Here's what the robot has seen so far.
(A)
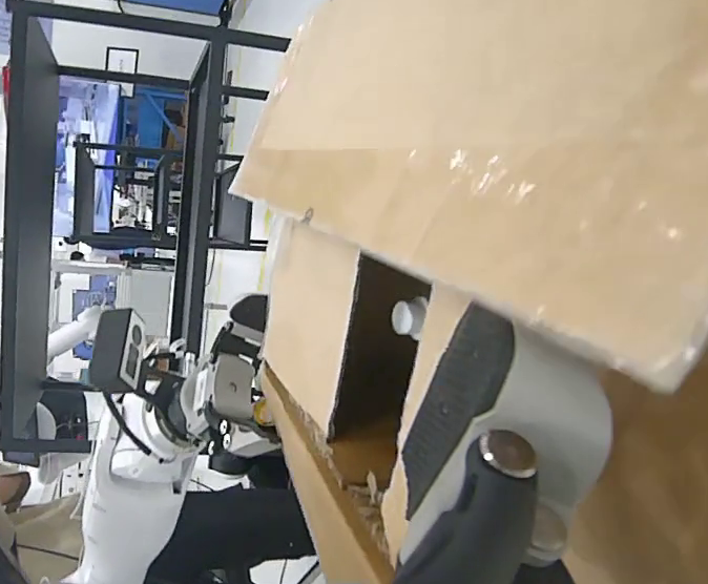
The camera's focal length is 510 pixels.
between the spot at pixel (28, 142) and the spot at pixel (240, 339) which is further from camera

the spot at pixel (28, 142)

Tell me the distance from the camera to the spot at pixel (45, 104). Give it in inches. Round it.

34 inches

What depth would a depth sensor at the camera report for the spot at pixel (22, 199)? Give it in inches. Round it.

30 inches

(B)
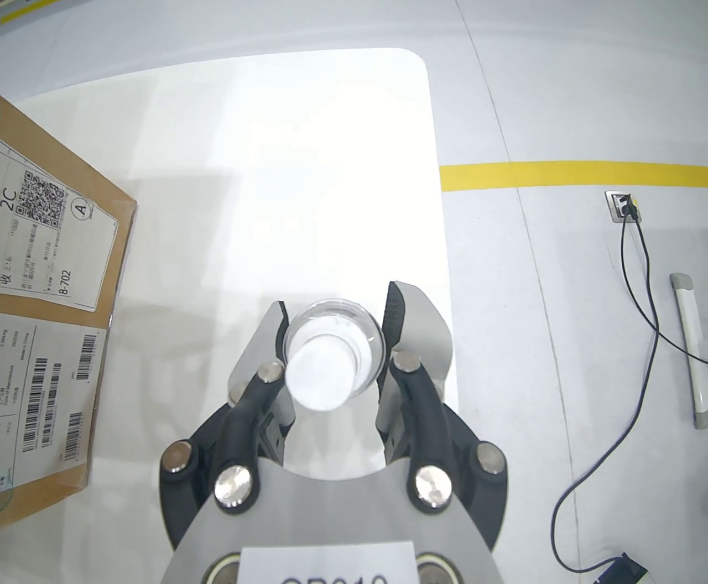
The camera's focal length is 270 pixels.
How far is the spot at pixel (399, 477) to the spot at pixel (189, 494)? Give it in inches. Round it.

2 inches

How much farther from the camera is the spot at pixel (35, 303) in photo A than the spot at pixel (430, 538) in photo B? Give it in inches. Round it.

33 inches

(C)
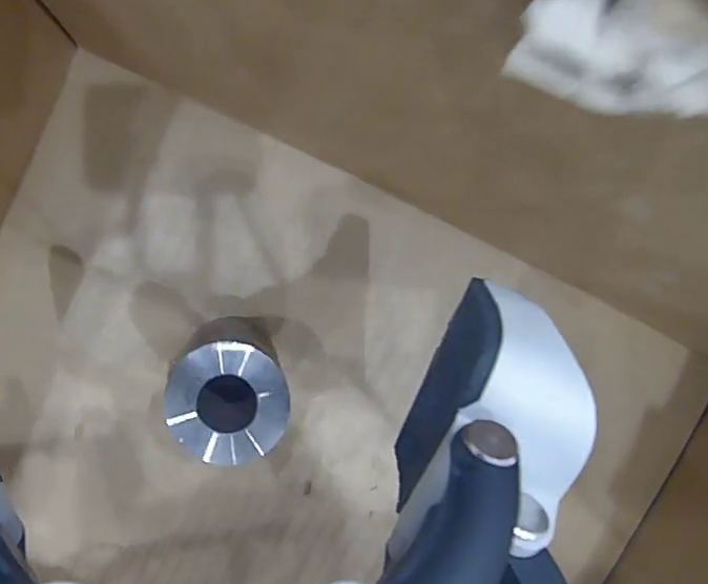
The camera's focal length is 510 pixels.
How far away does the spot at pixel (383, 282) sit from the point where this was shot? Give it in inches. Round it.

8 inches

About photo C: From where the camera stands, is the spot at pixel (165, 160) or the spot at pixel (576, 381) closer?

the spot at pixel (576, 381)

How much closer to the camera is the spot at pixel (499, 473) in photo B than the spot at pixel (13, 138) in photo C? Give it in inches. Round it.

4 inches

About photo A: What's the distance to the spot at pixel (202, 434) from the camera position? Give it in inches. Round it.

17 inches

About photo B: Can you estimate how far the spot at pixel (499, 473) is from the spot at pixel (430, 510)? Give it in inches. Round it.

1 inch

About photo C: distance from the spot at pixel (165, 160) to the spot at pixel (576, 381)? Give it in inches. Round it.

6 inches

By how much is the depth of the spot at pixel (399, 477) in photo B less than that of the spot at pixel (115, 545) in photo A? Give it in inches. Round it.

18 inches

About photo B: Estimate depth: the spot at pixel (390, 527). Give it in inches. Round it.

2 inches

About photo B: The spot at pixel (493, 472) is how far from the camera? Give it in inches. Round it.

3 inches

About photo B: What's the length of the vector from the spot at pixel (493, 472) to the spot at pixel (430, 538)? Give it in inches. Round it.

1 inch

